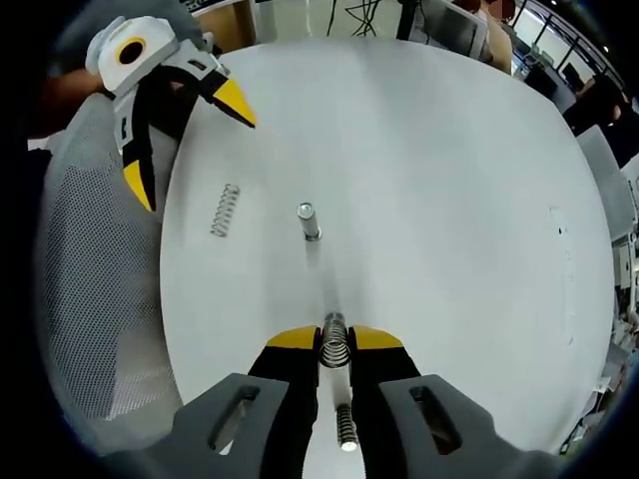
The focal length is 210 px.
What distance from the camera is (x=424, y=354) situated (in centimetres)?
15.6

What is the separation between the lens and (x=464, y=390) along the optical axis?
14.1 cm

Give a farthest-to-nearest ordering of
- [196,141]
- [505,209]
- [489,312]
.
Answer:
[196,141]
[505,209]
[489,312]

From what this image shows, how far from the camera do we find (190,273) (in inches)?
7.04

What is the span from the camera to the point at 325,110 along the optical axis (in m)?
0.232

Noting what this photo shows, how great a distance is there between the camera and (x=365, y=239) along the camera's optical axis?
18.7 cm

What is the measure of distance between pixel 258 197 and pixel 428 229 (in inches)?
6.70

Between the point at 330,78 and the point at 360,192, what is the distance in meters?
0.205

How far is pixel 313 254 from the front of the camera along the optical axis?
7.20 inches

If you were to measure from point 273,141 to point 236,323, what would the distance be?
196 millimetres

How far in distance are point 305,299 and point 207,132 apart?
25.0 cm

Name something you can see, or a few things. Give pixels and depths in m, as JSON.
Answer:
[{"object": "loose spring", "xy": [227, 210], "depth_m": 0.196}]

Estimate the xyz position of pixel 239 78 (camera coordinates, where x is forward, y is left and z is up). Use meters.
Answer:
(0.265, 0.152, 0.273)

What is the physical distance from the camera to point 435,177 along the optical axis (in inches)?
8.09

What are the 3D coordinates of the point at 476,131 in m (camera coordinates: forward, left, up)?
(0.231, -0.226, 0.160)

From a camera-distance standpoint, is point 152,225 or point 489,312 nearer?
point 489,312

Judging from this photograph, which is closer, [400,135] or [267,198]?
[267,198]

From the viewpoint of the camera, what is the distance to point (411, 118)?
23.0 cm
